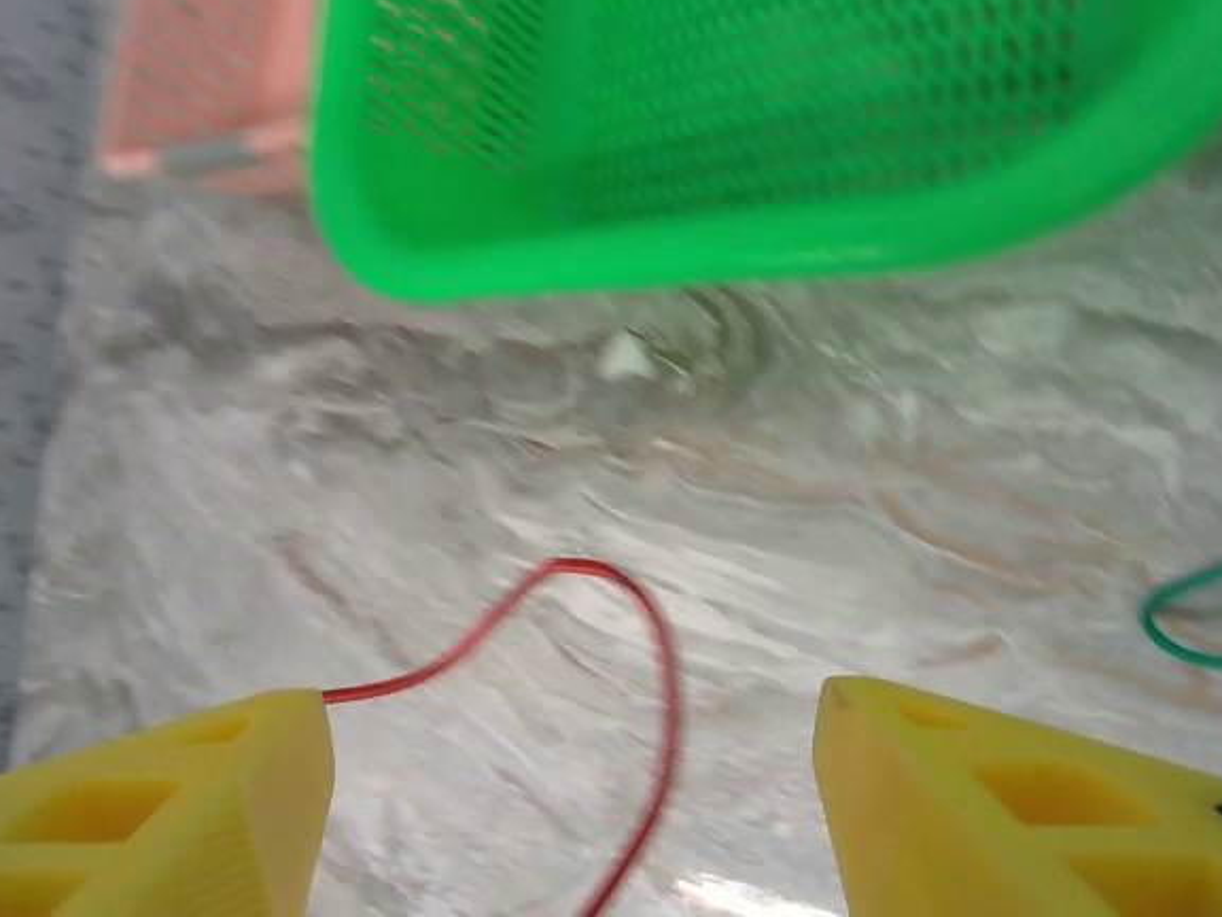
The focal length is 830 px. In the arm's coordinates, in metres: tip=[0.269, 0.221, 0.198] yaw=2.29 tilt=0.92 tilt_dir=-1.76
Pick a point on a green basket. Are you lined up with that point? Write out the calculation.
Green basket: at (582, 90)
Where the gripper would land if lowered vertically: (978, 647)
Gap right in the picture: about -0.115 m
Gap up in the picture: about 0.215 m
Picture right, in the arm's axes = (cos(yaw), sin(yaw)) = (cos(2.29), sin(2.29)) = (-0.659, 0.752)
Picture up, in the arm's axes = (-sin(yaw), cos(yaw)) = (-0.752, -0.659)
Move = gap right * picture right + gap up * picture up = -0.115 * (-0.659, 0.752) + 0.215 * (-0.752, -0.659) = (-0.086, -0.228) m
Goal = tip + move = (0.269, 0.221) + (-0.086, -0.228) = (0.183, -0.007) m
Length of the move = sqrt((-0.086)^2 + (-0.228)^2) = 0.244 m
Lined up (within 0.02 m)? 0.244 >= 0.02, so no
